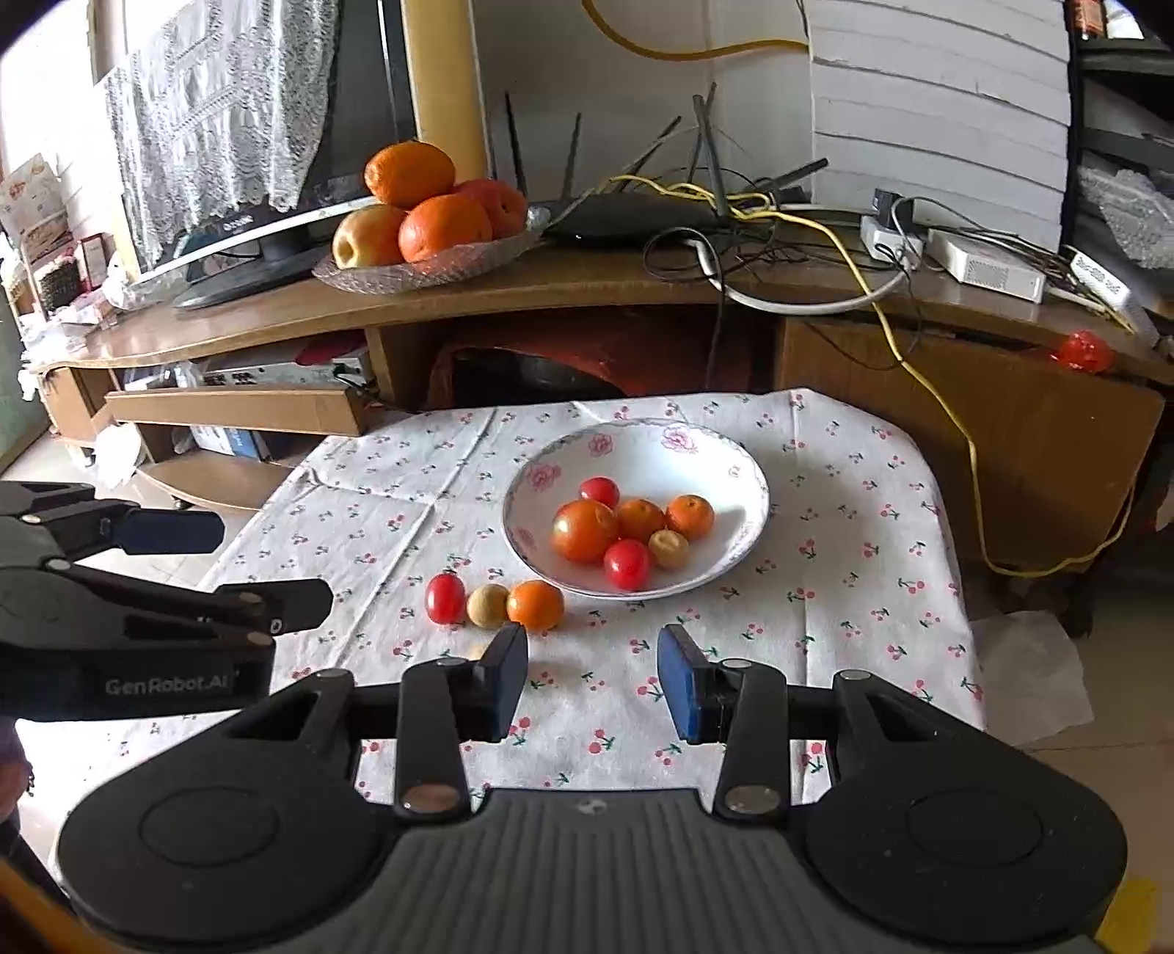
Q1. would the white bowl at (658, 461) be more than 0.072 metres across
A1. Yes

Q2. closer one? the white bowl at (658, 461) / the red cherry tomato at (625, 561)
A2. The red cherry tomato

Q3. how far away is the wooden TV stand at (984, 323) from the camera in this shot
(Unit: m)
A3. 0.353 metres

Q4. Using depth, how far is the white bowl at (658, 461) from the red cherry tomato at (625, 561)? (Unit: m)
A4. 0.123 metres

